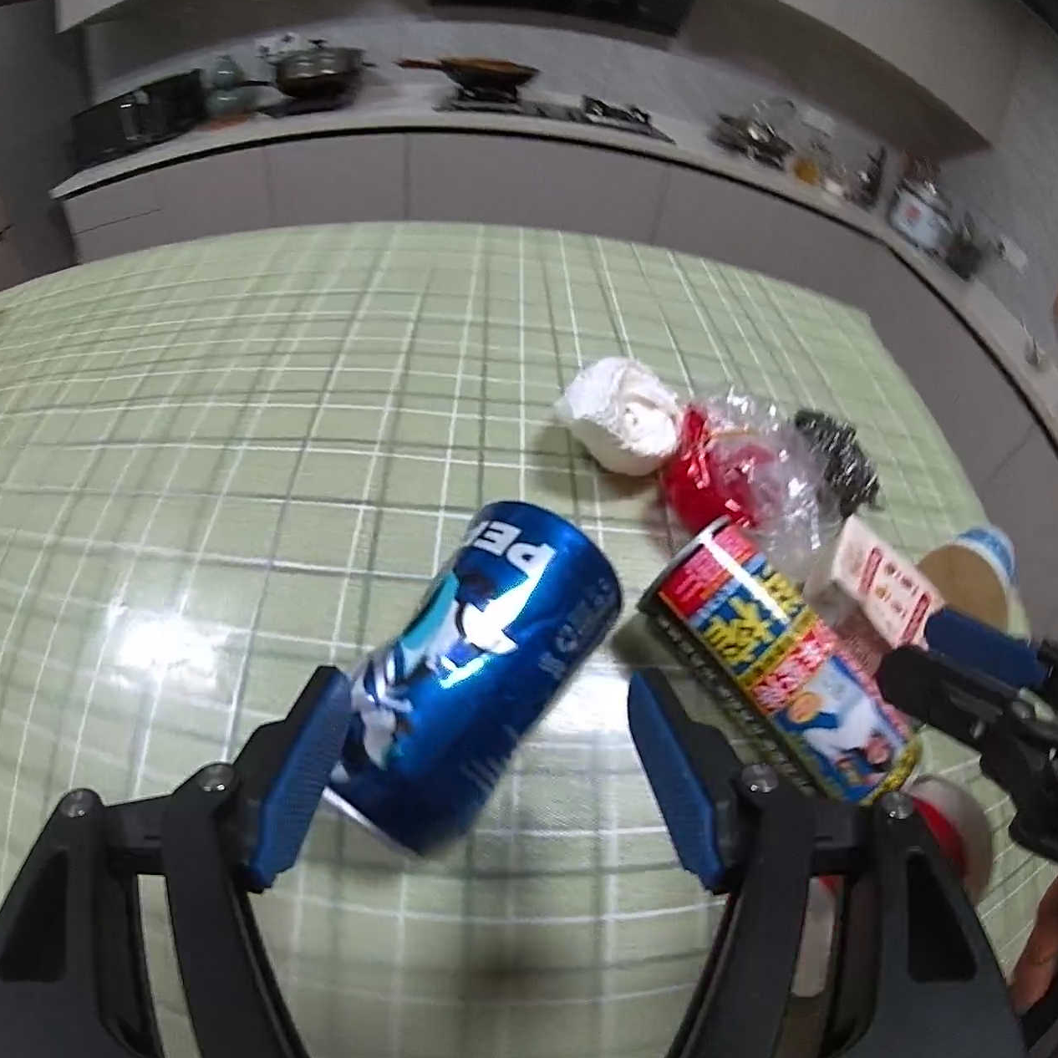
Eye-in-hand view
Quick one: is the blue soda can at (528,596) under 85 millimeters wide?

yes

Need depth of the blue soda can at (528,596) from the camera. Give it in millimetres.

142

